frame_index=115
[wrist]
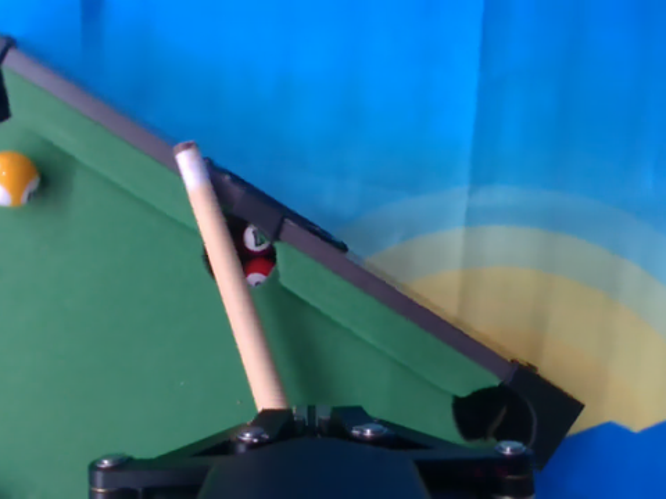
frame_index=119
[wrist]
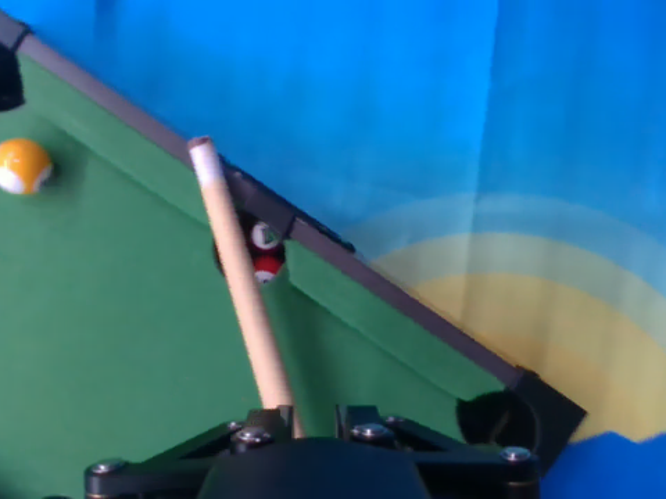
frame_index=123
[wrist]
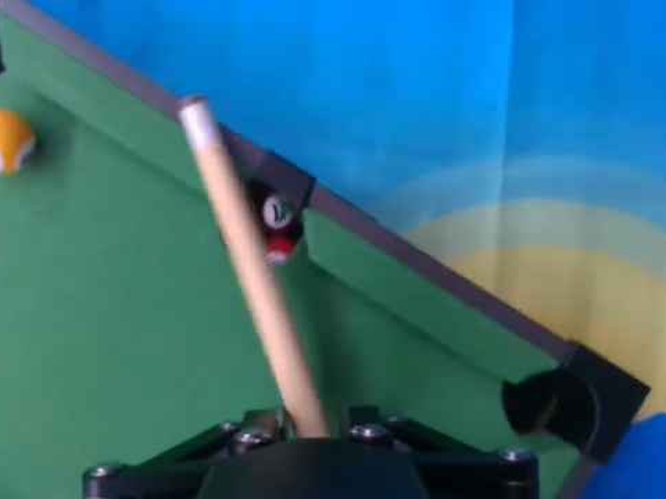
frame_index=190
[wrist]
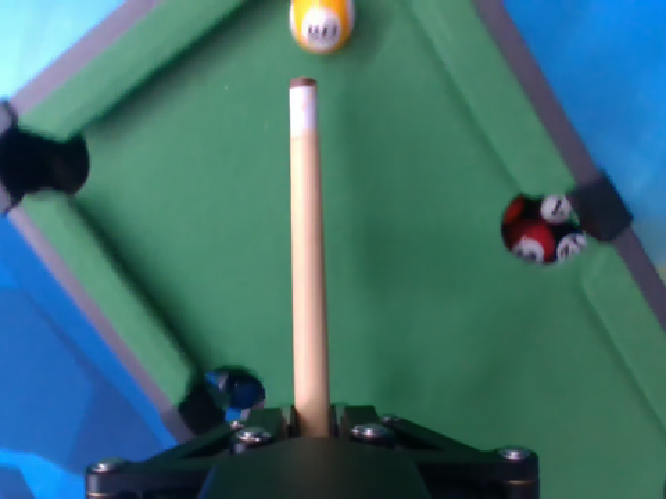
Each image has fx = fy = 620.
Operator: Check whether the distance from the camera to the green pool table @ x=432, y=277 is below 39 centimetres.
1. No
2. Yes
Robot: 2
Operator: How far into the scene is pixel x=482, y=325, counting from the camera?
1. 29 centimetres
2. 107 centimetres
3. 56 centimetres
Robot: 1
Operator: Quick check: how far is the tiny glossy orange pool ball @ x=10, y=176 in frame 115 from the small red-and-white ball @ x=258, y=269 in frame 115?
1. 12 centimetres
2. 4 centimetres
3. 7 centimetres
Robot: 1
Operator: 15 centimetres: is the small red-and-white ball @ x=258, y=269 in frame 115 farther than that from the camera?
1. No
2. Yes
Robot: 2
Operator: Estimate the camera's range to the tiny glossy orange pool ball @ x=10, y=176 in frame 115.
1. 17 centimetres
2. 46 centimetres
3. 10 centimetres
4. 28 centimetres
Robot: 4
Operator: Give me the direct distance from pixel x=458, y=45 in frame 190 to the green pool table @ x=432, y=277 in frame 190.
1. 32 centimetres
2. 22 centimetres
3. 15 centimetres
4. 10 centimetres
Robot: 4
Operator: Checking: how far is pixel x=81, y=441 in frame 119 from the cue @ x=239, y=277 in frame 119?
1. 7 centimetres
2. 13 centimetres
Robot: 2
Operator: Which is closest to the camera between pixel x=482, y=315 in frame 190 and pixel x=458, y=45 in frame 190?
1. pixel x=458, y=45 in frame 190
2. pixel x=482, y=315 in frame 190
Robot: 1
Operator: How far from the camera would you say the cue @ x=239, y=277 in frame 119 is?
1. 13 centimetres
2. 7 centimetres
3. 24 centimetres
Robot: 3
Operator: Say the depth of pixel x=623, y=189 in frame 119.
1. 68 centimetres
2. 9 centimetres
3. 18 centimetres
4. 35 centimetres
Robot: 4
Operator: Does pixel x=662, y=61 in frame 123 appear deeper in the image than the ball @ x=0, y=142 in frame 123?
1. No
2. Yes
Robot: 2
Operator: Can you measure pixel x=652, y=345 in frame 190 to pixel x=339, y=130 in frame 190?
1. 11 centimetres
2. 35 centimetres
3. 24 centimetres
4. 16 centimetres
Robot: 4
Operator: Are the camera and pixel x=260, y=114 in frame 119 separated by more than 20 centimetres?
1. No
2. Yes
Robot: 2
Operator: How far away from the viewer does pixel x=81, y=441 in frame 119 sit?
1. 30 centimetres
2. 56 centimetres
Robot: 1
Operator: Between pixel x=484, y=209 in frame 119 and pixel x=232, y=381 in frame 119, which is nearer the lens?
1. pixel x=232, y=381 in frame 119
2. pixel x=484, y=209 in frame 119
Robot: 1
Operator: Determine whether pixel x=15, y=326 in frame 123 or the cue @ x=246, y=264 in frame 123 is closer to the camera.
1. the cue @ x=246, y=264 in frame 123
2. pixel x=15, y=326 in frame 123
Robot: 1
